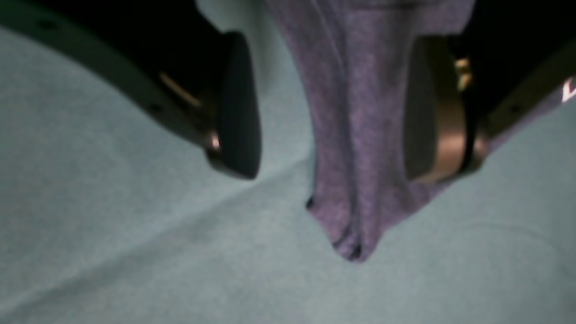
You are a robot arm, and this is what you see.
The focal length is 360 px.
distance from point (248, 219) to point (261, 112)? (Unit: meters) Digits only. 0.049
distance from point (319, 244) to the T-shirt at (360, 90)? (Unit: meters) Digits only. 0.081
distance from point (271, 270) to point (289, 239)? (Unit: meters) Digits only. 0.016
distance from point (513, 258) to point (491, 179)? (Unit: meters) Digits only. 0.064
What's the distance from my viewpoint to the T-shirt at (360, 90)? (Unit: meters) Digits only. 0.159
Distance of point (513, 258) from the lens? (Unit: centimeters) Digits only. 24.4
